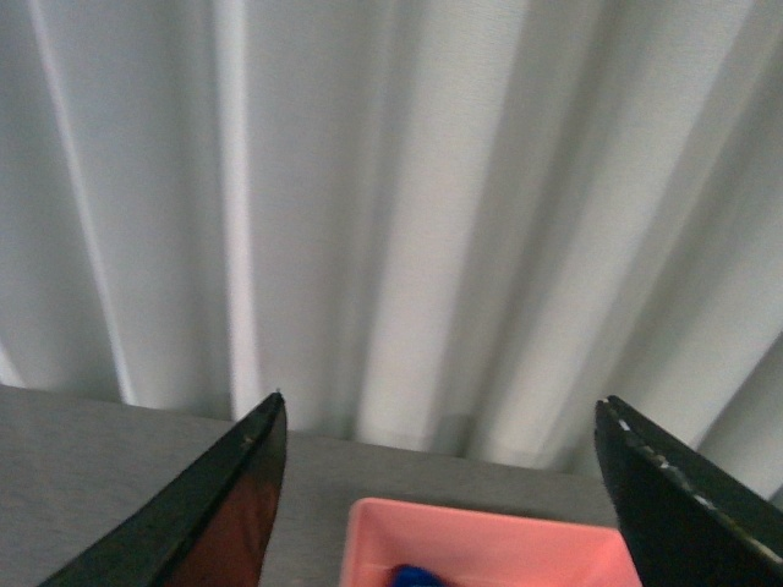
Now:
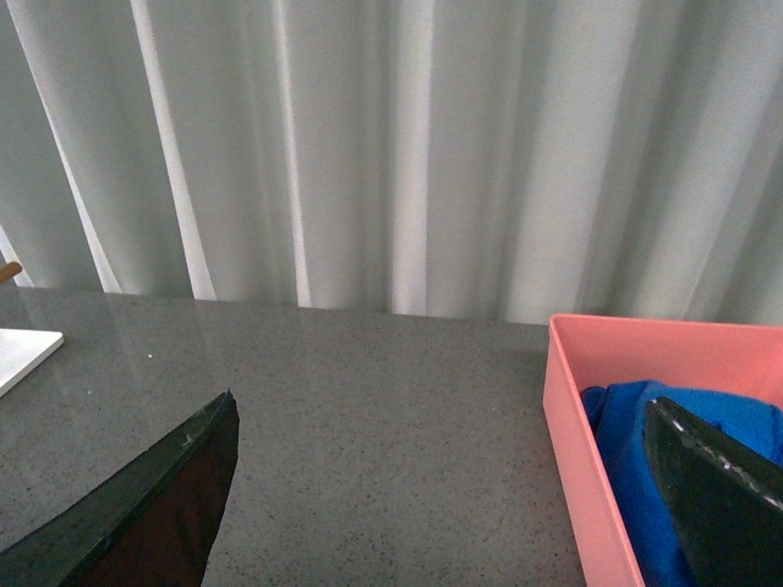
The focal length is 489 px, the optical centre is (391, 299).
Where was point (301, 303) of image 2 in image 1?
[128, 396]
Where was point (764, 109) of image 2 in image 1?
[617, 291]
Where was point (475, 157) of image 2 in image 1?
[315, 283]
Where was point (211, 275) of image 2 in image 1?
[16, 360]
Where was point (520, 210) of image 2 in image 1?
[369, 336]
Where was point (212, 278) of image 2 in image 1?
[18, 363]
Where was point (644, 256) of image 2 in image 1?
[500, 392]
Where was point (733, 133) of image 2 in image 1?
[586, 308]
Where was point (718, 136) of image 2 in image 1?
[572, 306]
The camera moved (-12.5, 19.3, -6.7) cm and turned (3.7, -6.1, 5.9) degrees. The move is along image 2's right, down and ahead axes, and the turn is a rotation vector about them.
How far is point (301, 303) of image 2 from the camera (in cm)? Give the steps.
Match in image 1: (128, 396)
Lens distortion: small
Without the rotation = (128, 396) rotated by (-3.7, 6.1, -5.9) degrees = (200, 447)
Parallax in y = 447 - 303 = 144 px
Pixels from centre = 447 - 299 = 148 px
Depth = (focal length * move down - pixels from centre * move ahead) / parallax = (489 * 19.3 - 148 * (-6.7)) / 144 = (9437.7 - (-991.6)) / 144 = 10429.3 / 144 = 72.4 cm
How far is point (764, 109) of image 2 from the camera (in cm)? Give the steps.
Match in image 1: (617, 291)
Lens distortion: small
Without the rotation = (617, 291) rotated by (-3.7, 6.1, -5.9) degrees = (683, 296)
Parallax in y = 296 - 109 = 187 px
Pixels from centre = 296 - 299 = -3 px
Depth = (focal length * move down - pixels from centre * move ahead) / parallax = (489 * 19.3 - (-3) * (-6.7)) / 187 = (9437.7 - 20.1) / 187 = 9417.6 / 187 = 50.4 cm
